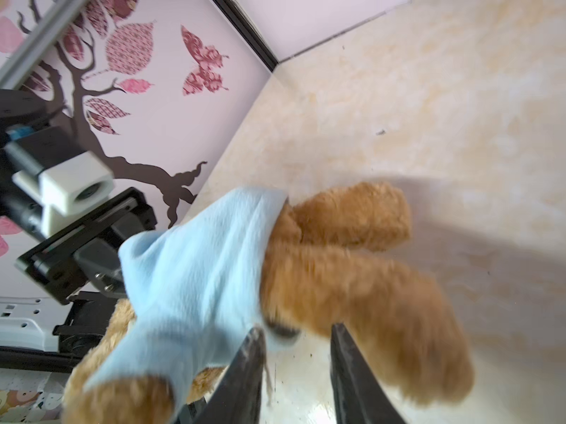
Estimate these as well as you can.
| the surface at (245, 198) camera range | 163 mm |
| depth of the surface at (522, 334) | 155 mm |
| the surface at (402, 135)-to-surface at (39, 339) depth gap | 79 mm |
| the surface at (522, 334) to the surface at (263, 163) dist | 461 mm |
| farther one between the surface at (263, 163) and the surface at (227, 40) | The surface at (227, 40) |
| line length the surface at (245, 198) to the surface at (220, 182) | 506 mm |
